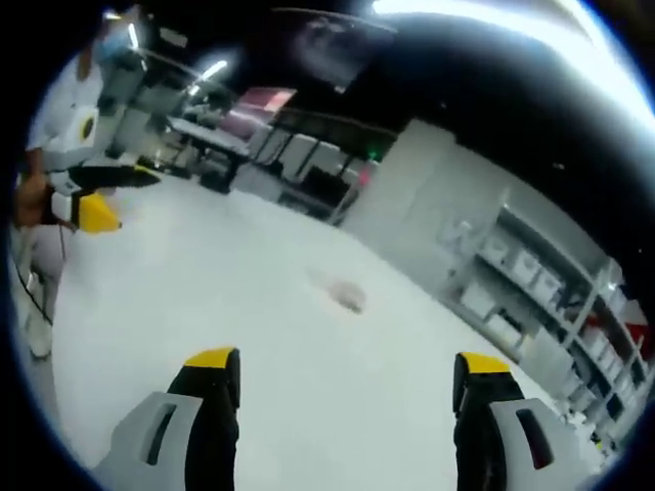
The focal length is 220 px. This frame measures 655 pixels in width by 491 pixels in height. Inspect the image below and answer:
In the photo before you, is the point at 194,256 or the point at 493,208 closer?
the point at 194,256

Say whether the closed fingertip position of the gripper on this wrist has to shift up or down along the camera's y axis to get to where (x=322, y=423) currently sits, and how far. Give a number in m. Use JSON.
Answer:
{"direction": "down", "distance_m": 0.083}

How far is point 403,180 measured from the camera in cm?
274.2

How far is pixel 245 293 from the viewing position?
0.786ft

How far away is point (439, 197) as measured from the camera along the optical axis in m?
2.68

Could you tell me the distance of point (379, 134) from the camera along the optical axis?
11.358 feet

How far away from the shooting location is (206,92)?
2.64m

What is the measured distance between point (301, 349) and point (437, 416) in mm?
202

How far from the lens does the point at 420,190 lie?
264.3 centimetres

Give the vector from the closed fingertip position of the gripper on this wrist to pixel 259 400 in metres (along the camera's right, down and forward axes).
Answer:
(-0.073, 0.055, 0.000)

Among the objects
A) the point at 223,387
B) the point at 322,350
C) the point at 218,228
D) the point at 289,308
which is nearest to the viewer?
the point at 223,387

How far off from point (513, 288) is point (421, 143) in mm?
2350

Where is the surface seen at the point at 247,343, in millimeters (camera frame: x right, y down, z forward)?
(-87, 82, 175)

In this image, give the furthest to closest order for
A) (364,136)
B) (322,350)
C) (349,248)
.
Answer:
1. (364,136)
2. (349,248)
3. (322,350)

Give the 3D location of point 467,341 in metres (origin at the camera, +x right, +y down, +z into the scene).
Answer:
(0.451, 0.311, 0.638)

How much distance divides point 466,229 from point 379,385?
2.81m

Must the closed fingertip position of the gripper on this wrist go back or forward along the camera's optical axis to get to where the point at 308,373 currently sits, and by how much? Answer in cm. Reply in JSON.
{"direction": "forward", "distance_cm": 5.7}

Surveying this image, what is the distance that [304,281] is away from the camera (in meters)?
0.37

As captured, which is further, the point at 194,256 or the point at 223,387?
the point at 194,256

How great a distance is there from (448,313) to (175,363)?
1030 mm

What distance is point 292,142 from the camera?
13.883 feet

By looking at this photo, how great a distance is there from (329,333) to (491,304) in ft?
7.78

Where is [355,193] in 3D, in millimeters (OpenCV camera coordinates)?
(203, -857, 2986)

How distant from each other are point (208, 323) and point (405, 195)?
2863mm

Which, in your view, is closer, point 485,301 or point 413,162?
point 485,301

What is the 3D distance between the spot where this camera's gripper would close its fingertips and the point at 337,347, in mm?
139

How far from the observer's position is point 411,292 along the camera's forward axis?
2.797 ft
